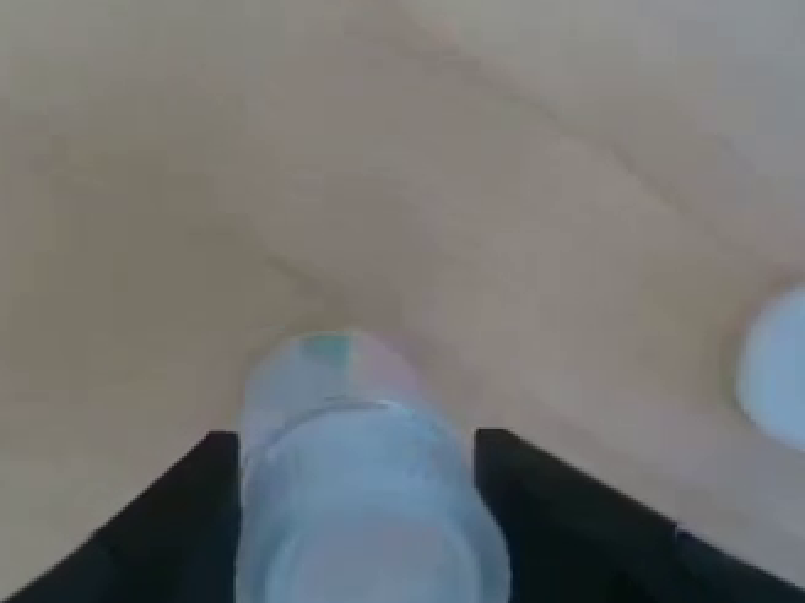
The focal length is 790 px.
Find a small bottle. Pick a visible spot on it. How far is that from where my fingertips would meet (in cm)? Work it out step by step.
Where the fingertips would meet: pixel (365, 470), depth ≈ 10.9 cm
Small bottle: pixel (374, 557), depth ≈ 8.6 cm
Ahead = object depth − fingertip depth = 8.6 − 10.9 = -2.3 cm
Right of the fingertips ≈ -0.1 cm
Down from the fingertips ≈ 0.6 cm
Total distance = √(ahead² + right² + down²) = √((-2.3)² + (-0.1)² + 0.6²) = 2.4 cm
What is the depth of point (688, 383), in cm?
16.1
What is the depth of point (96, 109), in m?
0.13
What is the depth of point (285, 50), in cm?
13.4
